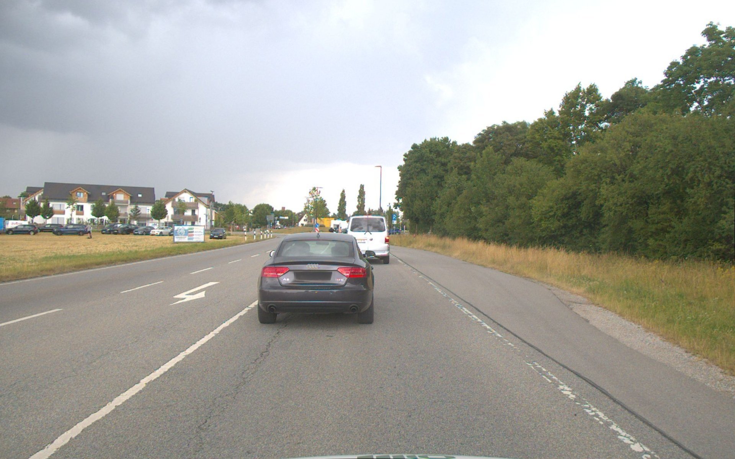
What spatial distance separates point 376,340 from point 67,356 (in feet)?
12.4

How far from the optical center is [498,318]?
1057 centimetres

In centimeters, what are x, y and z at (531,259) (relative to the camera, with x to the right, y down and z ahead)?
(664, 135, 2591)

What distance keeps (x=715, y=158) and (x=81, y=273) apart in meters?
22.8

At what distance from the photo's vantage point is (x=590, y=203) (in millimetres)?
31191

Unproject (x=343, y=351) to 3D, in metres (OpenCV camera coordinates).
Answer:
(-0.36, 1.47, 7.57)

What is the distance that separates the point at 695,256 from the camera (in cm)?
2298

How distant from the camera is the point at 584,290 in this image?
16795 millimetres

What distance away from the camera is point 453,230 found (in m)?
50.0

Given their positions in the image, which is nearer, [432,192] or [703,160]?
[703,160]

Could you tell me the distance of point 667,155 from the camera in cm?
2279

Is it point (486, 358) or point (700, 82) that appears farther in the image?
point (700, 82)

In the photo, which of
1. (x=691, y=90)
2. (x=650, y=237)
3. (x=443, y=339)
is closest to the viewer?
(x=443, y=339)

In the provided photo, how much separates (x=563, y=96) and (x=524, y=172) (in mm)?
10458

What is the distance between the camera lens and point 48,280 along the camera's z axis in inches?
710

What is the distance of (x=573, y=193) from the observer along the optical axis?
3333 centimetres

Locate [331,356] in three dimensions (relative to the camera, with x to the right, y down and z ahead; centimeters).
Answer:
(-51, 150, 741)

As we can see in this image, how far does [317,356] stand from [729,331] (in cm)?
652

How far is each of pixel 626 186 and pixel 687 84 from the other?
710 inches

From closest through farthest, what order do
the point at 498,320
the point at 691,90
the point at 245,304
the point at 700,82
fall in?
the point at 498,320, the point at 245,304, the point at 691,90, the point at 700,82

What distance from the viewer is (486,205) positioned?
46.3 meters

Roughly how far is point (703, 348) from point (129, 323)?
8.42 m

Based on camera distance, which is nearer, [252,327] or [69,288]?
[252,327]
